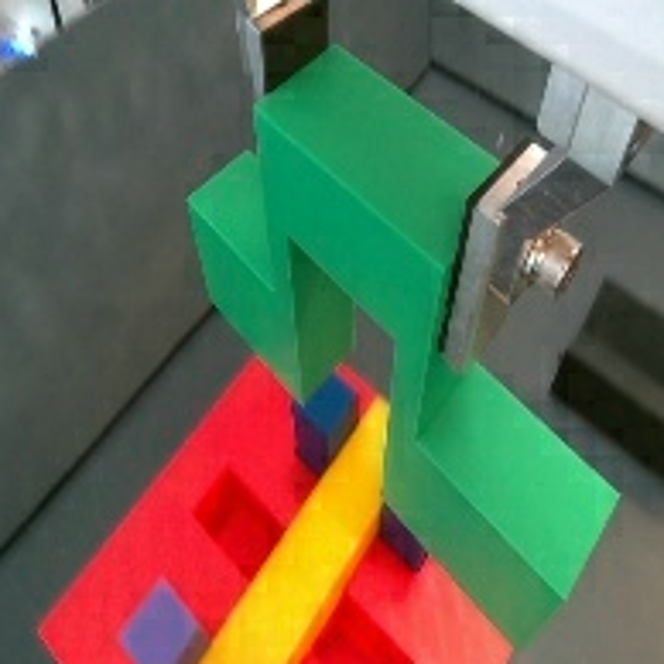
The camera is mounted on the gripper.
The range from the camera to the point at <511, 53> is 61.1 cm.
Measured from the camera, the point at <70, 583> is 38.9 cm away.
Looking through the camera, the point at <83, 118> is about 43.1 cm away.
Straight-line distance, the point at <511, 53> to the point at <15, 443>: 57.5 cm.
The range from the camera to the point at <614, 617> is 36.4 cm.
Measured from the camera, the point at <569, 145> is 9.7 cm away.
